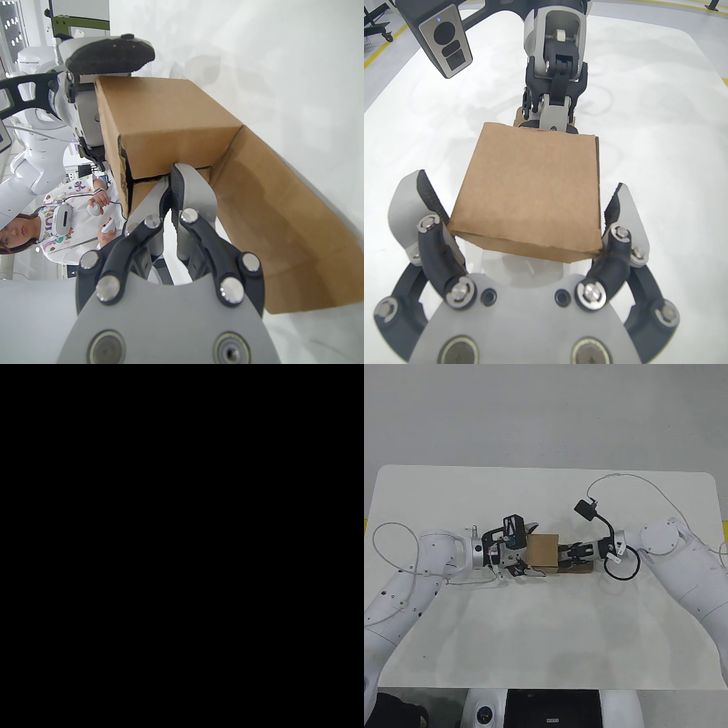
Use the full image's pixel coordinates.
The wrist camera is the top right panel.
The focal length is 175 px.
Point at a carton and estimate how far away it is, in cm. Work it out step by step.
Pixel: (530, 195)
Edge pixels: (462, 184), (599, 201)
Size in the image = √((599 - 462)² + (201 - 184)²) = 138 px
Actual size ≈ 8.0 cm
Depth = focal length · actual size / size in the image = 175 · 8.0 / 138 = 10.1 cm
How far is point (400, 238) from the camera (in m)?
0.08
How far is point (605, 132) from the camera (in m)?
0.23
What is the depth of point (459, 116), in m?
0.24
